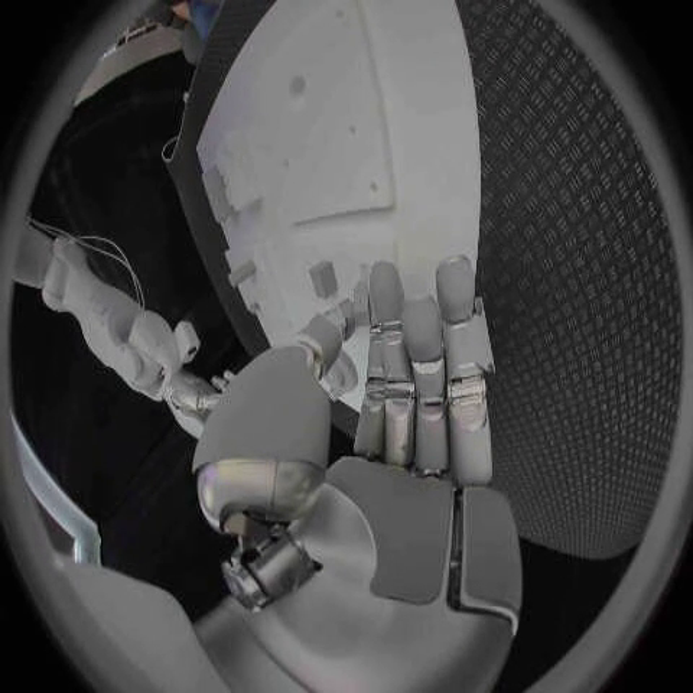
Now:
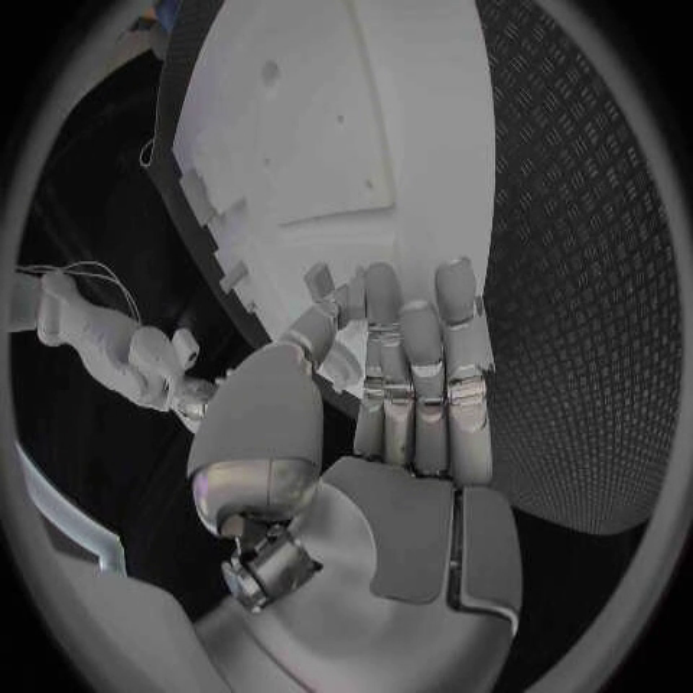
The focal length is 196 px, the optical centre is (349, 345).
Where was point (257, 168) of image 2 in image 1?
[276, 169]
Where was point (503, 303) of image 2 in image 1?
[492, 299]
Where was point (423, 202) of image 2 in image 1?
[419, 204]
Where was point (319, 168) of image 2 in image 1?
[332, 171]
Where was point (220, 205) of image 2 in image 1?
[237, 203]
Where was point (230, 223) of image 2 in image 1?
[244, 221]
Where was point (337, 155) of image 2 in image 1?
[347, 160]
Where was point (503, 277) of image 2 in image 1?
[491, 273]
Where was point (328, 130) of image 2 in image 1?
[341, 139]
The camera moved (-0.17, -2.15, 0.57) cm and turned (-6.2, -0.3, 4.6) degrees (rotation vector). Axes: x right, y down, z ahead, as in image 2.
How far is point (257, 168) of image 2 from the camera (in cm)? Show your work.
In image 1: (276, 169)
Lens distortion: too large to triangulate
Depth ≈ 12.2 cm
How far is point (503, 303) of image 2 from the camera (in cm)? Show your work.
In image 1: (492, 299)
Lens distortion: too large to triangulate
Depth ≈ 9.3 cm
